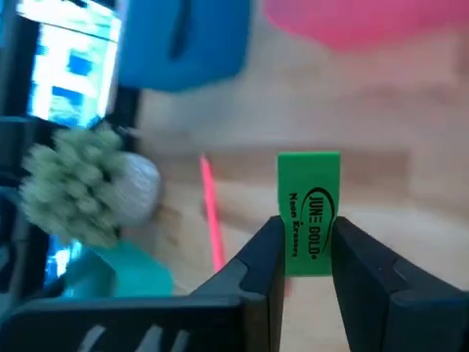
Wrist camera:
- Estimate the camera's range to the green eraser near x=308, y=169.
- Somewhere near 9.3 cm.
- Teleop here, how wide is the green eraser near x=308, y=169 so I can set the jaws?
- Close to 1.7 cm.
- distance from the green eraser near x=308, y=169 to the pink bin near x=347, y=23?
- Around 20.7 cm.
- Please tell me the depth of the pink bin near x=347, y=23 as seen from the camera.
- About 25.5 cm.
